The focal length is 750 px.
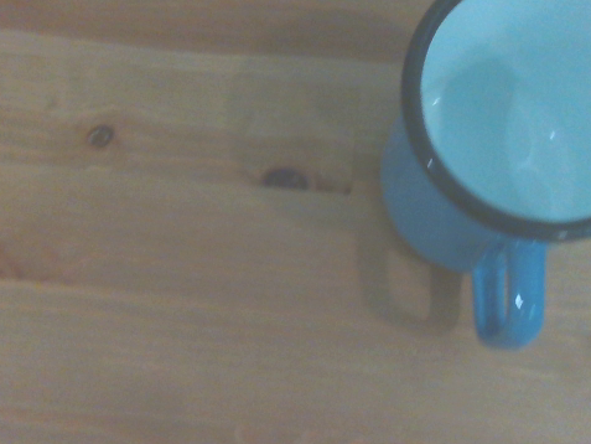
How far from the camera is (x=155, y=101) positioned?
31.6 centimetres

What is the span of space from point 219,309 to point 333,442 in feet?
0.220

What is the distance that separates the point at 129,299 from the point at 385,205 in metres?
0.109

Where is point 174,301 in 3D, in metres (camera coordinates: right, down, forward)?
(-0.048, 0.032, 0.293)

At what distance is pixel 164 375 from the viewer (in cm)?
28.5

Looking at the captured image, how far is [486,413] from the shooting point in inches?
11.31

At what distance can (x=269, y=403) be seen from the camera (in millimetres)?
284

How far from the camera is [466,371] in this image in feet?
0.956

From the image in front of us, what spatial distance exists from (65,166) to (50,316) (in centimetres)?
6.2

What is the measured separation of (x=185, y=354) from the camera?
28.8cm

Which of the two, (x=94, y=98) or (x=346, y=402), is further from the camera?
(x=94, y=98)

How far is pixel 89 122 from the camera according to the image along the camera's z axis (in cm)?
31.2

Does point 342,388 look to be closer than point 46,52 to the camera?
Yes

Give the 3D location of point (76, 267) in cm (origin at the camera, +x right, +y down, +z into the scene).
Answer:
(-8.7, 1.8, 29.5)

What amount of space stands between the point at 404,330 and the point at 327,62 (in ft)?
0.388

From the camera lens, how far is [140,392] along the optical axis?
283mm

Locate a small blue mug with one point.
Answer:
[501,158]
